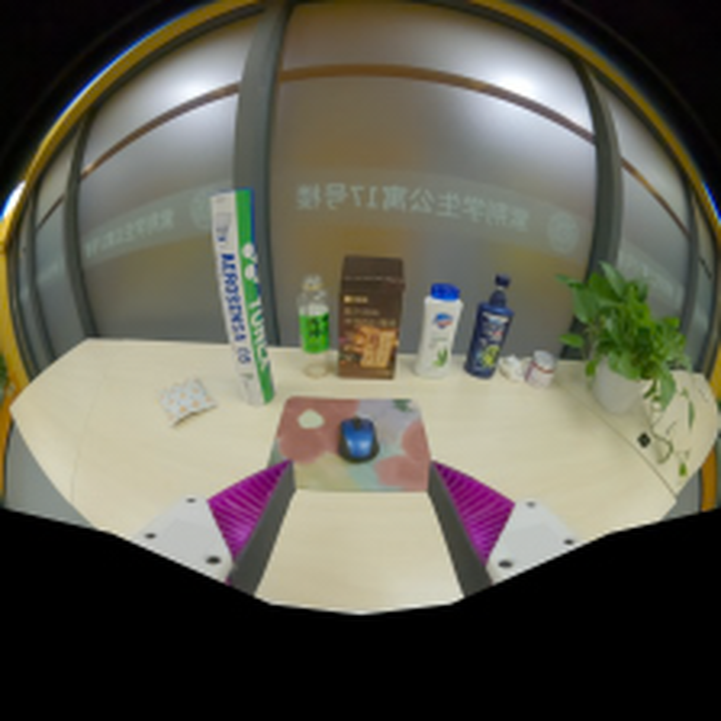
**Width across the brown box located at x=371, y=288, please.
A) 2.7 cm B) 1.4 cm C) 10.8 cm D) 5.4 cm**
C

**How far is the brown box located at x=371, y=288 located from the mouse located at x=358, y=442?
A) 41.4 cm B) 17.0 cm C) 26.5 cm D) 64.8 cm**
C

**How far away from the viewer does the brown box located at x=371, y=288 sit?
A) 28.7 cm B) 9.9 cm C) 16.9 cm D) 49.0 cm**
D

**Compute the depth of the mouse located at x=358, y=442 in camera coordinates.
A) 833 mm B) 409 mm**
B

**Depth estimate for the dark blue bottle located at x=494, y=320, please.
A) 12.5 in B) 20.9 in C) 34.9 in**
B

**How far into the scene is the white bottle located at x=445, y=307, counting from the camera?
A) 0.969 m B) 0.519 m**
B

